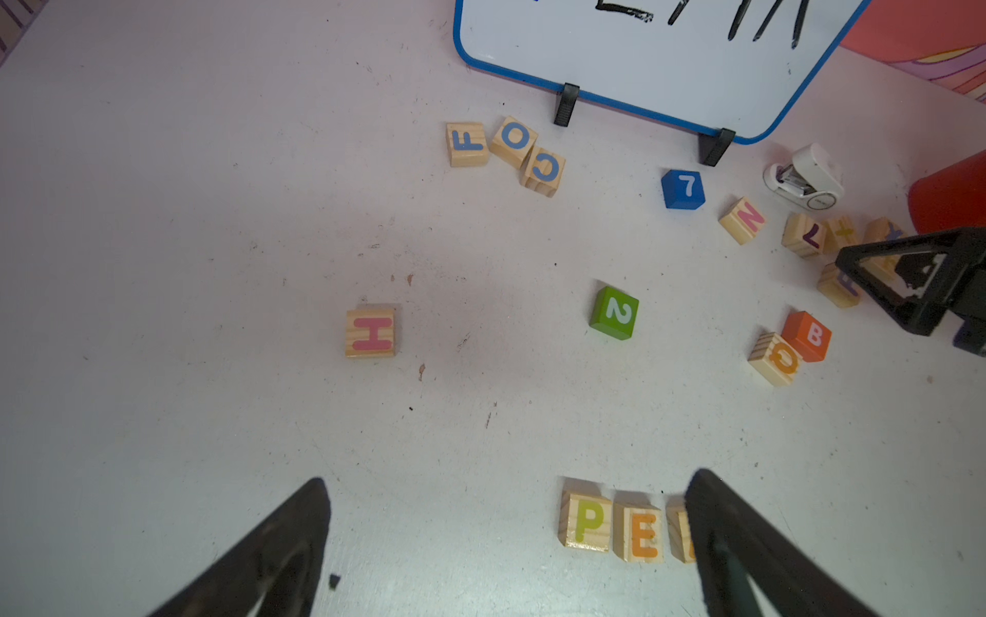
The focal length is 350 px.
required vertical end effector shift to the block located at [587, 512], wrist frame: 13 centimetres down.
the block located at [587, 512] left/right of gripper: Right.
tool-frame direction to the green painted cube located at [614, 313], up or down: Down.
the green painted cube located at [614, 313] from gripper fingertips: 20 centimetres.
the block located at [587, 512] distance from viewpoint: 22 centimetres.
